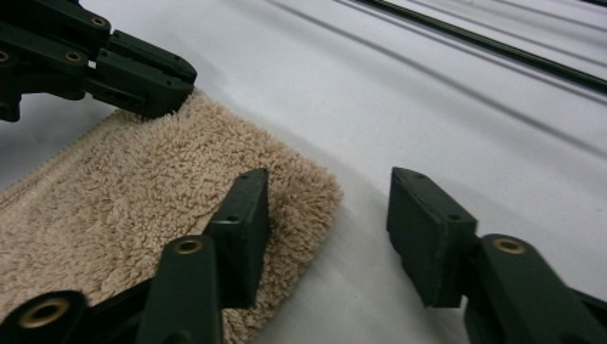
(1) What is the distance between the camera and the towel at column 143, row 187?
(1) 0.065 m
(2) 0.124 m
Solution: (2) 0.124 m
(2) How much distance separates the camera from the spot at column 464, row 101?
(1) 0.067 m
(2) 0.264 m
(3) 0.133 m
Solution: (3) 0.133 m
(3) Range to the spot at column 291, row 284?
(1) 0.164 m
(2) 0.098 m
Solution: (2) 0.098 m
